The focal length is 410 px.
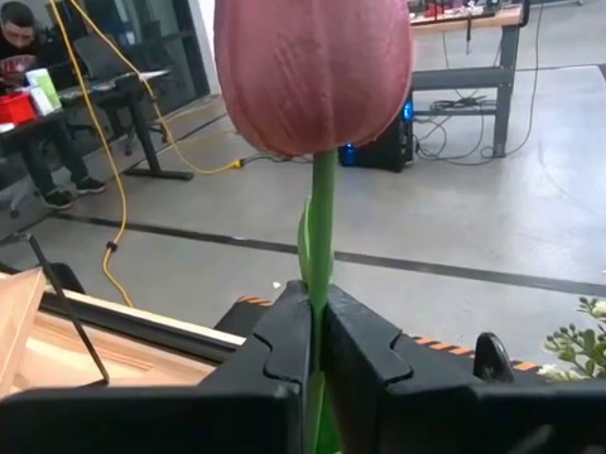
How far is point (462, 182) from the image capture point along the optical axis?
249.4 cm

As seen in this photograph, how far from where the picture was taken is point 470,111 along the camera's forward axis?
9.039ft

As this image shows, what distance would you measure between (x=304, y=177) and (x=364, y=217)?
70.3 cm

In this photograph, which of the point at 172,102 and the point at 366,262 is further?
the point at 172,102

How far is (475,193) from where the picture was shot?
2358 millimetres

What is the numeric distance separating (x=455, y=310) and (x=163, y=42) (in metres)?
4.360

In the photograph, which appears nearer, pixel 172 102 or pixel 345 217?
pixel 345 217

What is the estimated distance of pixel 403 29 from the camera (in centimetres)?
8.4

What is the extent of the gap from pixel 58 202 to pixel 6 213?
0.470 metres

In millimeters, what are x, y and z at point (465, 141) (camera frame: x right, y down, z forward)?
(1129, -595, 2915)

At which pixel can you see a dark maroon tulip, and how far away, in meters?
(313,68), 0.077 meters

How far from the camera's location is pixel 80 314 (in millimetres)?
498

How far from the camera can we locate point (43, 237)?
8.513 ft

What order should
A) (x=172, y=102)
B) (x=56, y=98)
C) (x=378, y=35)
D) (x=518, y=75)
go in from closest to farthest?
1. (x=378, y=35)
2. (x=56, y=98)
3. (x=518, y=75)
4. (x=172, y=102)

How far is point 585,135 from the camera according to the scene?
2.806 metres

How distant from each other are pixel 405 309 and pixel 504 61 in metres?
1.746

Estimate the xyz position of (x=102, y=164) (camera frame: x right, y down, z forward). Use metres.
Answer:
(-1.816, -0.566, 3.599)

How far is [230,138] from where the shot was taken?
12.474 feet
